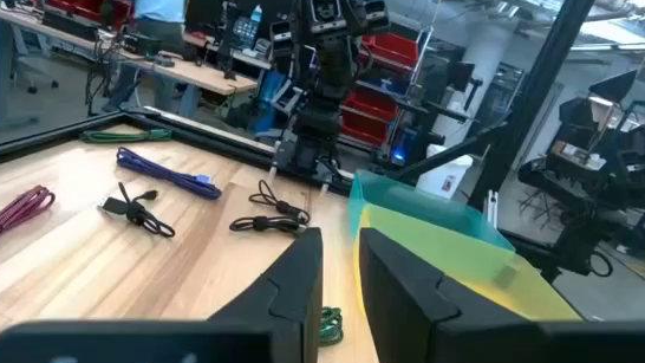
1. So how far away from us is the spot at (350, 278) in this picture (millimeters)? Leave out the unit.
485
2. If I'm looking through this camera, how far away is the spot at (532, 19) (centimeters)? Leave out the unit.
462.0
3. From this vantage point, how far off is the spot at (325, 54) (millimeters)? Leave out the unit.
612
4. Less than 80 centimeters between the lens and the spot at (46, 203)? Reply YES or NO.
YES
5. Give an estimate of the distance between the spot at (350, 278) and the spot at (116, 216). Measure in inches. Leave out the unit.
11.4
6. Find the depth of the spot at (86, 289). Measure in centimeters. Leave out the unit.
31.9
